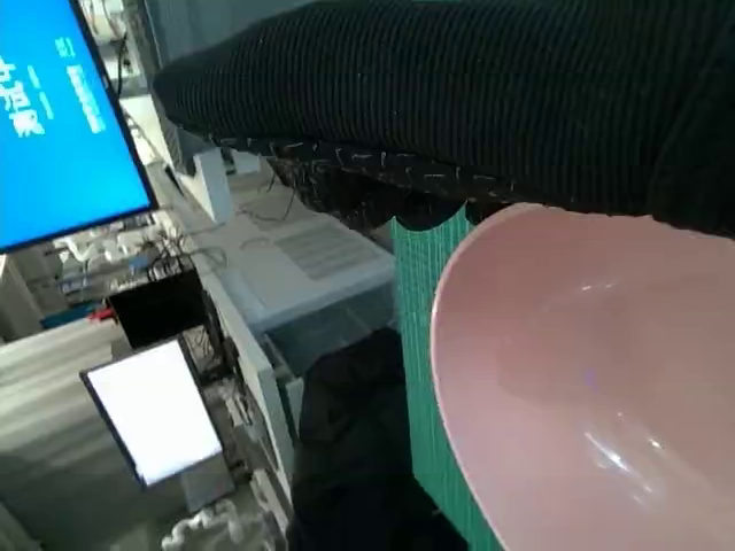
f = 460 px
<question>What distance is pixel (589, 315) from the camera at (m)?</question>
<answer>0.183</answer>
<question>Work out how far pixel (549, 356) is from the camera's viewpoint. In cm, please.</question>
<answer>19.7</answer>
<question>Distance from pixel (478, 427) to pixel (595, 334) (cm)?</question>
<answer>6.5</answer>
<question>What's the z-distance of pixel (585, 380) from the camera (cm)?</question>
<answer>19.6</answer>
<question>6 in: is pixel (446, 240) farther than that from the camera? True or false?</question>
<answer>true</answer>
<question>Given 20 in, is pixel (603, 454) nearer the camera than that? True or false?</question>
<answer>true</answer>
